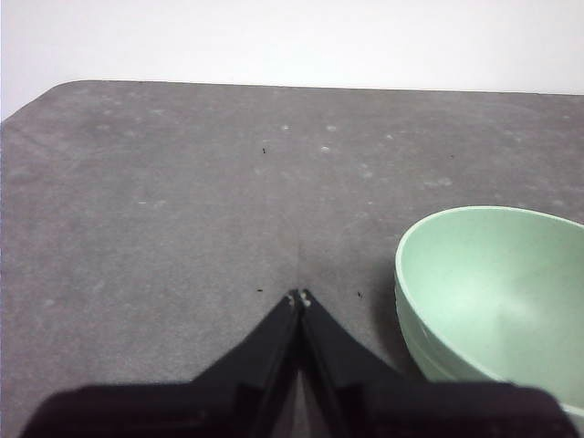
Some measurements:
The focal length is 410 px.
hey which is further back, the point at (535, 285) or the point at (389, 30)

The point at (389, 30)

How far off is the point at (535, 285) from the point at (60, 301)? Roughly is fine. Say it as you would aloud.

Thirty-two centimetres

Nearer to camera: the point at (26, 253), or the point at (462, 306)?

The point at (462, 306)

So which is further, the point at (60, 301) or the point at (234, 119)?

The point at (234, 119)

